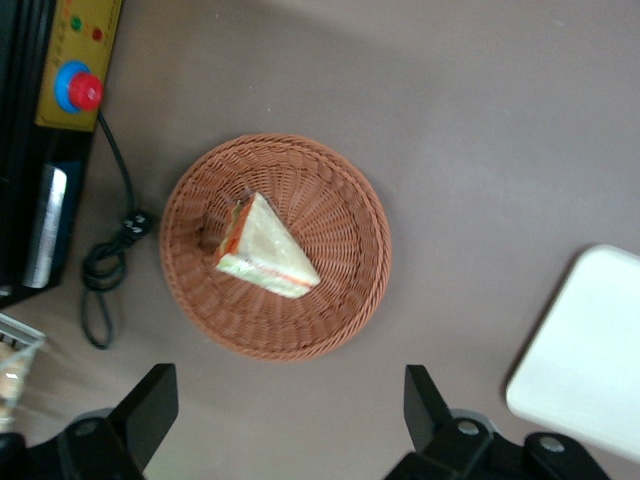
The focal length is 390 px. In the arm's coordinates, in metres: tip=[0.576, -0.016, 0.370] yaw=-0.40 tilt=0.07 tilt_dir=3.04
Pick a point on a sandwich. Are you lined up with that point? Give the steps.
Sandwich: pixel (263, 251)
Going straight down, the gripper lands at: (331, 234)
Gap right in the image ~ -0.073 m
Gap up in the image ~ -0.006 m
Image right, in the arm's axes = (cos(yaw), sin(yaw)) = (cos(-0.40), sin(-0.40)) = (0.921, -0.389)
Image up, in the arm's axes = (-sin(yaw), cos(yaw)) = (0.389, 0.921)
Move = gap right * image right + gap up * image up = -0.073 * (0.921, -0.389) + (-0.006) * (0.389, 0.921) = (-0.070, 0.023) m
Goal = tip + move = (0.576, -0.016) + (-0.070, 0.023) = (0.506, 0.007) m
Distance to move = sqrt((-0.070)**2 + 0.023**2) = 0.074 m
Lined up (within 0.02 m)? 0.074 >= 0.02, so no
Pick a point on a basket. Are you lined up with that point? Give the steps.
Basket: pixel (340, 330)
Going straight down, the gripper lands at: (331, 234)
Gap right in the image ~ 0.013 m
Gap up in the image ~ -0.123 m
Image right, in the arm's axes = (cos(yaw), sin(yaw)) = (cos(-0.40), sin(-0.40)) = (0.921, -0.389)
Image up, in the arm's axes = (-sin(yaw), cos(yaw)) = (0.389, 0.921)
Move = gap right * image right + gap up * image up = 0.013 * (0.921, -0.389) + (-0.123) * (0.389, 0.921) = (-0.036, -0.118) m
Goal = tip + move = (0.576, -0.016) + (-0.036, -0.118) = (0.540, -0.134) m
Distance to move = sqrt((-0.036)**2 + (-0.118)**2) = 0.123 m
Lined up (within 0.02 m)? 0.123 >= 0.02, so no
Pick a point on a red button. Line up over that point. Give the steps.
Red button: pixel (78, 89)
Going straight down, the gripper lands at: (331, 234)
Gap right in the image ~ -0.278 m
Gap up in the image ~ 0.175 m
Image right, in the arm's axes = (cos(yaw), sin(yaw)) = (cos(-0.40), sin(-0.40)) = (0.921, -0.389)
Image up, in the arm's axes = (-sin(yaw), cos(yaw)) = (0.389, 0.921)
Move = gap right * image right + gap up * image up = -0.278 * (0.921, -0.389) + 0.175 * (0.389, 0.921) = (-0.188, 0.269) m
Goal = tip + move = (0.576, -0.016) + (-0.188, 0.269) = (0.388, 0.253) m
Distance to move = sqrt((-0.188)**2 + 0.269**2) = 0.328 m
Lined up already (within 0.02 m)? 0.328 >= 0.02, so no
